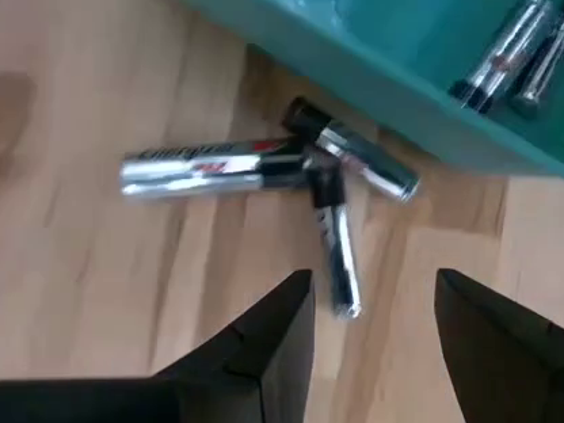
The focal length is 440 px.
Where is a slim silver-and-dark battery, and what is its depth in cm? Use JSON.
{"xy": [323, 176], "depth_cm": 12.7}
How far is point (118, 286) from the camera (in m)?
0.13
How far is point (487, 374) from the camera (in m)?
0.08
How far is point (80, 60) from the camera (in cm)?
12.9
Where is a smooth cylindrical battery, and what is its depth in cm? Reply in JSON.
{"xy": [525, 29], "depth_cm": 13.0}
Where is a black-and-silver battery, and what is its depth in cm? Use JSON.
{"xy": [256, 164], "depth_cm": 12.1}
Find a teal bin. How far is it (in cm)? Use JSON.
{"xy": [380, 30], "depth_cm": 13.6}
